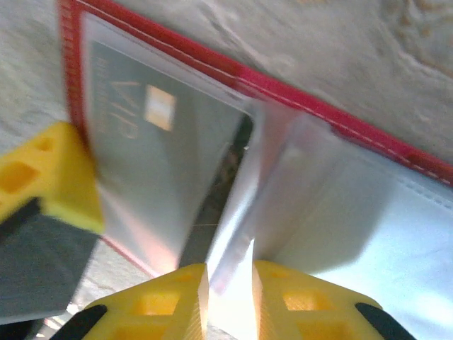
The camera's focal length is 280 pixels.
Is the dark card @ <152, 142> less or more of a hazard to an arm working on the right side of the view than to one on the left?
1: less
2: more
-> 1
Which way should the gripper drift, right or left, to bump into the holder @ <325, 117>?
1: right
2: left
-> 1
